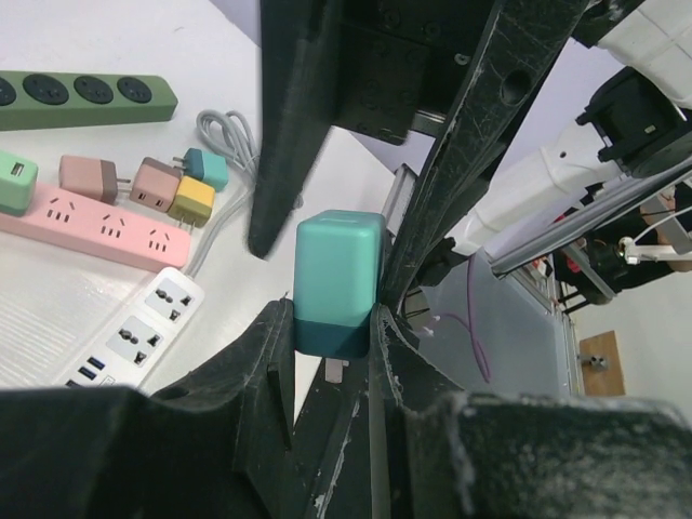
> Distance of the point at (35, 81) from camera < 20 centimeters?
No.
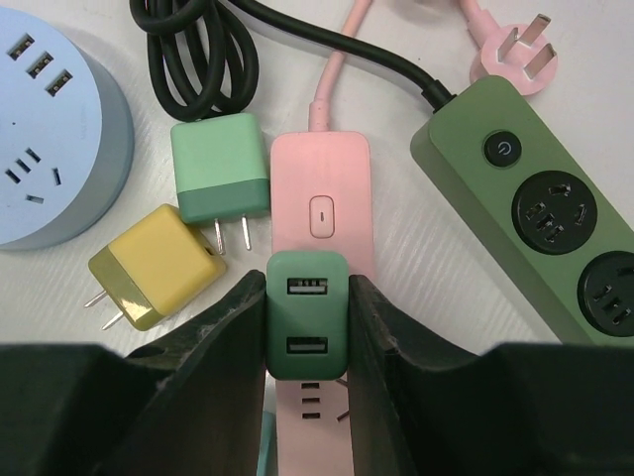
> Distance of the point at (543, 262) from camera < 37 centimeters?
Yes.
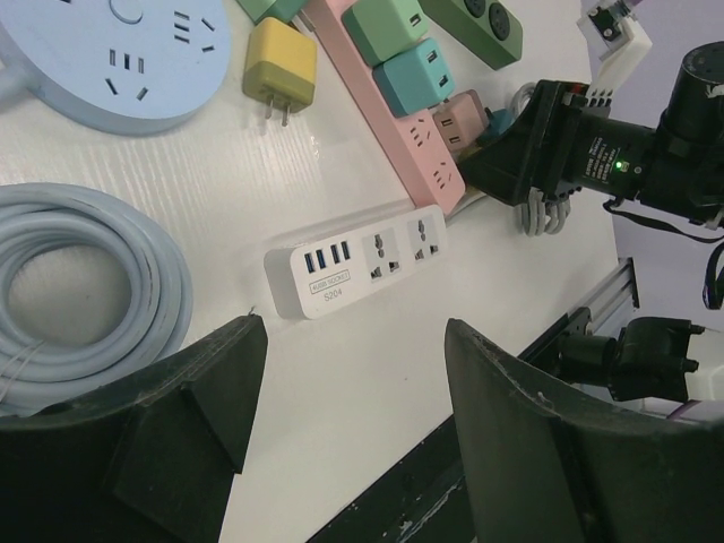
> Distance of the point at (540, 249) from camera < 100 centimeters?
Yes.
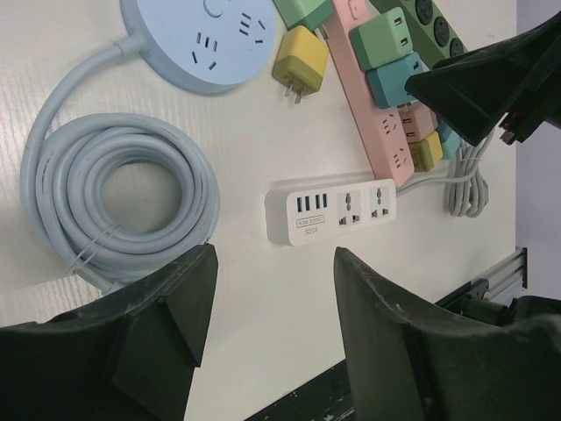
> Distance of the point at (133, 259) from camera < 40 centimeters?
Yes.
